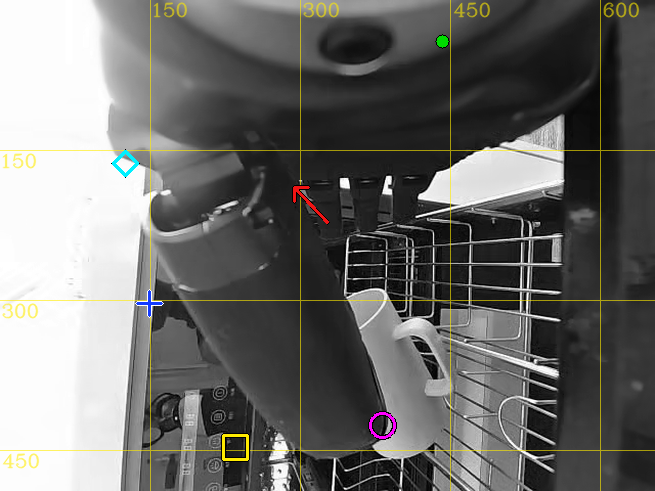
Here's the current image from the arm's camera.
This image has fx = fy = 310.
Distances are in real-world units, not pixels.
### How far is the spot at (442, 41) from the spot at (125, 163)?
28.9 cm

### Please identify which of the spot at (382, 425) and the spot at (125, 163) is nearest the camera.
the spot at (382, 425)

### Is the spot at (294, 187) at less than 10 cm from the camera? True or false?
true

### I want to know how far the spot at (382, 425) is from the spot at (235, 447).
29.7 cm

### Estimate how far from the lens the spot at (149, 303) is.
27.1 cm

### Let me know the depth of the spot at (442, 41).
4.2 cm

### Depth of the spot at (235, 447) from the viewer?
31.9 cm

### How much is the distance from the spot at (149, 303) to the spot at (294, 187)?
26.1 cm

